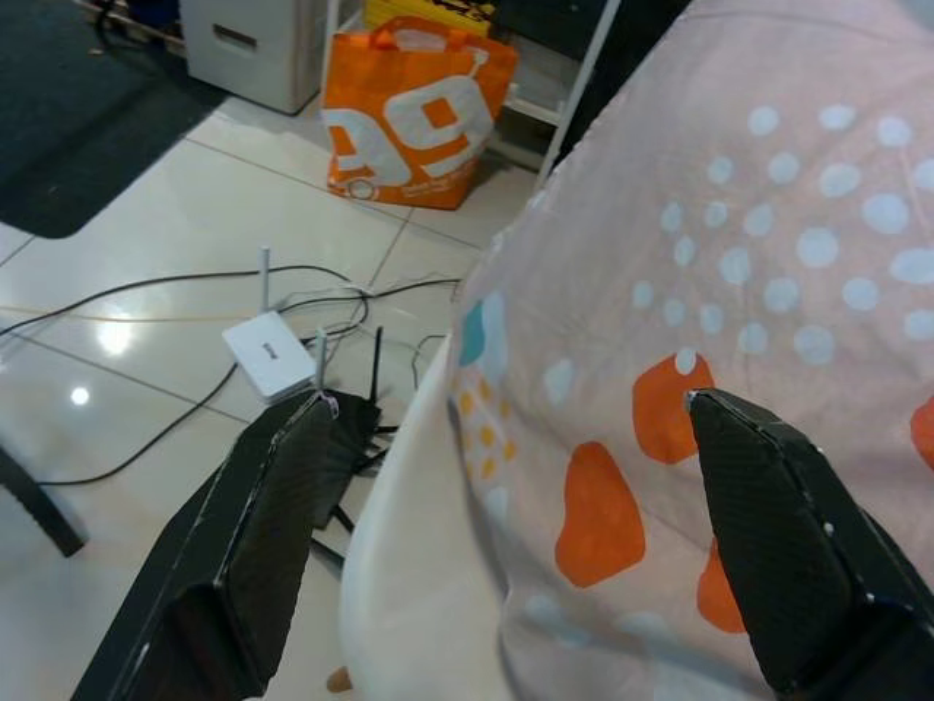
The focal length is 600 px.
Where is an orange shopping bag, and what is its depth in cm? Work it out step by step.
Position in the image: (416, 86)
Endpoints: (326, 98), (492, 124)
Span in pixels = sqrt((492 - 326)^2 + (124 - 98)^2) = 168 px
Real span: about 31.9 cm
Depth = focal length * real span / span in pixels = 600 * 31.9 / 168 = 113.9 cm
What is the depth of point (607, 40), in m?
1.110
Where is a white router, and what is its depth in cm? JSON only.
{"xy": [273, 358], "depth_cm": 96.7}
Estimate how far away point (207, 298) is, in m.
1.039
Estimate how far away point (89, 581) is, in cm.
77.4
